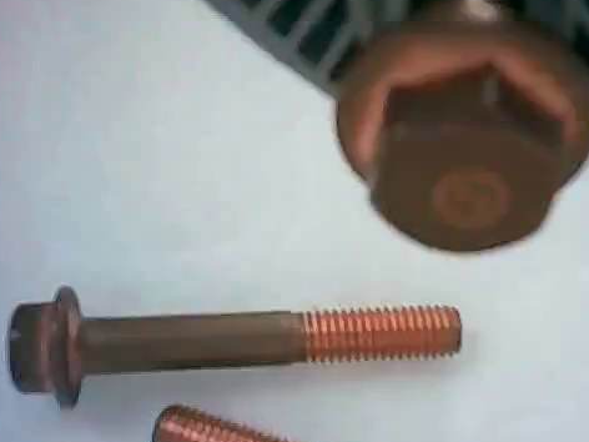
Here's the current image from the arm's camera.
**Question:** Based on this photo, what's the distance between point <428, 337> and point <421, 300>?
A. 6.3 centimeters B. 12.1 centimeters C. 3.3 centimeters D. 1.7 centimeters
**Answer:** D

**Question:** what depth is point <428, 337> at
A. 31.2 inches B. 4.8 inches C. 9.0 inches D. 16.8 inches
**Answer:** C

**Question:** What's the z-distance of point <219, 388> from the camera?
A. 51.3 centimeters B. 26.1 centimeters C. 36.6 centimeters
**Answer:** B

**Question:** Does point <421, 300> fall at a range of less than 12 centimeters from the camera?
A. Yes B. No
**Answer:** B

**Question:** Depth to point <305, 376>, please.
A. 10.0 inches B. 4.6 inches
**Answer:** A

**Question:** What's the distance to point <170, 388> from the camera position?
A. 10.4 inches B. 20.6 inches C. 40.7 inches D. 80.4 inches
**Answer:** A

